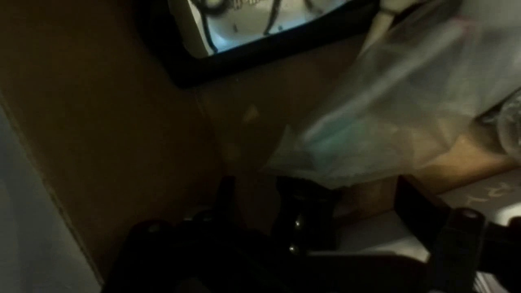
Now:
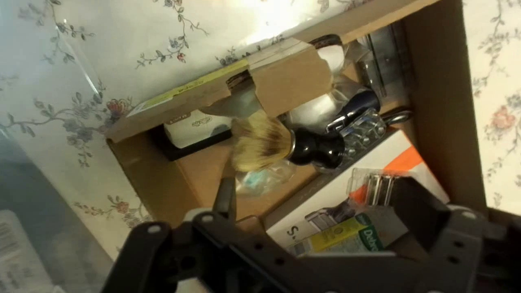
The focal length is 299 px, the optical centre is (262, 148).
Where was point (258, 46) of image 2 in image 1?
out of view
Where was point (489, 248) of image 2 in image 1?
on the gripper
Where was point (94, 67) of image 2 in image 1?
out of view
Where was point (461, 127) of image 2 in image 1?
out of view
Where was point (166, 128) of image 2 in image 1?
[171, 9]
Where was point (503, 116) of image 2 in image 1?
out of view
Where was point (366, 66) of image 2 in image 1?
out of view
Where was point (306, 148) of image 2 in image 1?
out of view
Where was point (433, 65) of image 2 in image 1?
out of view
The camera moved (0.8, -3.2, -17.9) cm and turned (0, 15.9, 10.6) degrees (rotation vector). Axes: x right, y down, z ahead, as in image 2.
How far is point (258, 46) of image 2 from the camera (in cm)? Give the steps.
Match in image 1: out of view, so can't triangulate
Depth by eye ≈ 30.1 cm
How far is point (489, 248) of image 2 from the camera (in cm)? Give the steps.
Match in image 1: it moves with the camera, so can't triangulate
Depth by eye ≈ 11.3 cm
